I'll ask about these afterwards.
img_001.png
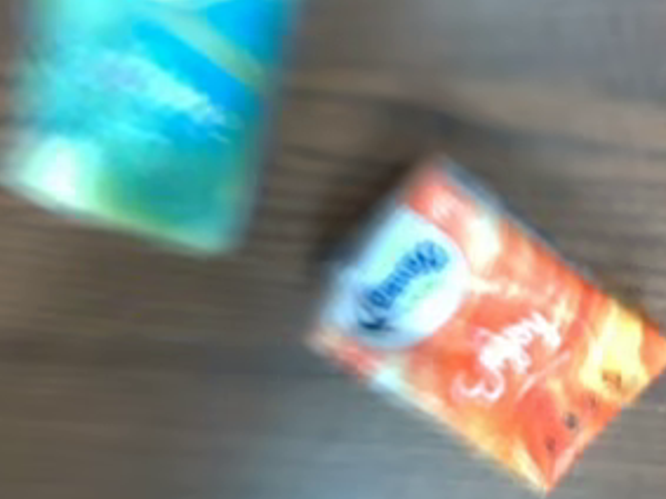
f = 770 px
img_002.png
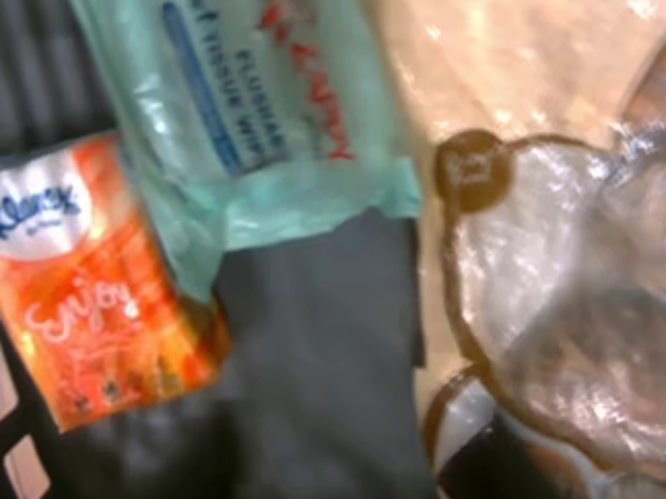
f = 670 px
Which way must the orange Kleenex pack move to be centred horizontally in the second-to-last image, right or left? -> Left
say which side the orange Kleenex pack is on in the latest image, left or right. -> Left
